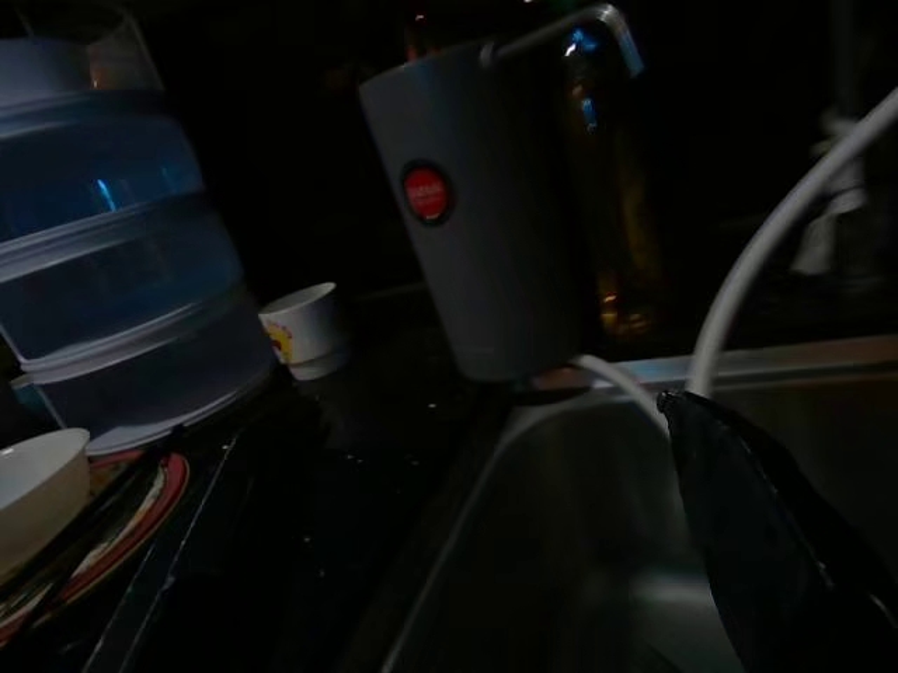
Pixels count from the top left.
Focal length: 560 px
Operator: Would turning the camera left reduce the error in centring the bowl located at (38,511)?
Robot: yes
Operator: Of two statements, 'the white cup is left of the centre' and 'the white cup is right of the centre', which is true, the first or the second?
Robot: the first
